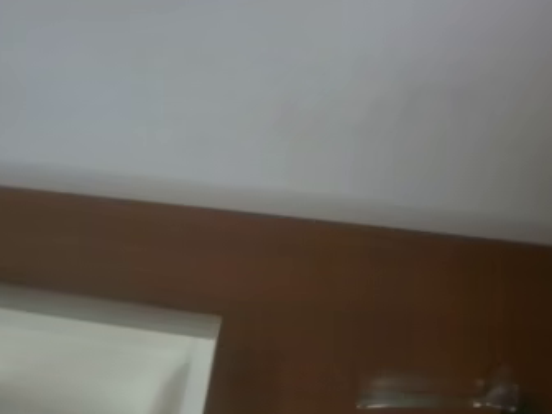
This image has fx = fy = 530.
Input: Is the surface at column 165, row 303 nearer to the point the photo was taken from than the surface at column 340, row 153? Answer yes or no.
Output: yes
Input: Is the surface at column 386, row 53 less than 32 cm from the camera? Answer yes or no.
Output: no
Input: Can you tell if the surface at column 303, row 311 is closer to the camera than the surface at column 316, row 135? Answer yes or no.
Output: yes
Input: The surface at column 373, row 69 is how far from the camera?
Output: Looks like 58.9 cm.
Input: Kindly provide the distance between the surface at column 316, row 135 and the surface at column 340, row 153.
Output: It's about 3.8 cm.
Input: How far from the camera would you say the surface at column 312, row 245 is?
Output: It's about 64.3 cm away.
